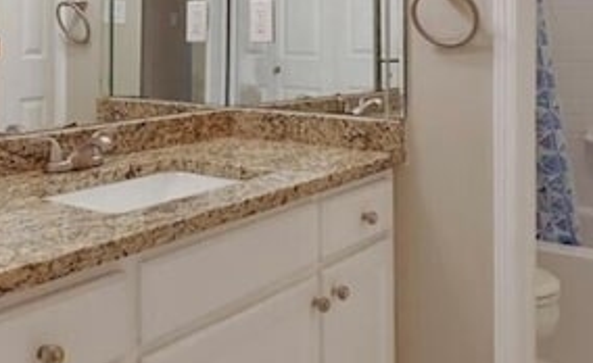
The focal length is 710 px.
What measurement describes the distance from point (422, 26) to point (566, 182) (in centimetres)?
121

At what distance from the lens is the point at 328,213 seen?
1.56 m

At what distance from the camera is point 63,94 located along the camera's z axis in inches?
67.2

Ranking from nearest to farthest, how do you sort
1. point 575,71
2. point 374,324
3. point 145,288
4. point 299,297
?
point 145,288
point 299,297
point 374,324
point 575,71

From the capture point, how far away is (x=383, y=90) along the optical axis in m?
1.89

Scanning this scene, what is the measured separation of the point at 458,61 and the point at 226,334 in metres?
0.85

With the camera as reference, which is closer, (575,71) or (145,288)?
(145,288)

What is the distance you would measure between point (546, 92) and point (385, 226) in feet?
3.70

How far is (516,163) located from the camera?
1.64 m

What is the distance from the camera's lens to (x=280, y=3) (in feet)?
7.14

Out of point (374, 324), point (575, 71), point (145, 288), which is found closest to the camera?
point (145, 288)

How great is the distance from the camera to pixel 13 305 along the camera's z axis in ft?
3.04

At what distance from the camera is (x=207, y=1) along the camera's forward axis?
2164mm

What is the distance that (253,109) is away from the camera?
2.09 metres

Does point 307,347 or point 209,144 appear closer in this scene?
point 307,347

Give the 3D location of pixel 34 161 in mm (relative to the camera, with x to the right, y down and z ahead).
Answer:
(-587, -47, 1584)

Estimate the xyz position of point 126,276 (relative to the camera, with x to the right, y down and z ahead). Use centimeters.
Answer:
(-26, 14, 109)

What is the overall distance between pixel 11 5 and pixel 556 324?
6.18 ft

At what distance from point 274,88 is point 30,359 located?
4.42ft

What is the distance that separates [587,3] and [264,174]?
2.26 m

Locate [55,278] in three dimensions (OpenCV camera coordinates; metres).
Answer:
(-0.32, 0.13, 0.96)

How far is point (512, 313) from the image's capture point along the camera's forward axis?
170cm
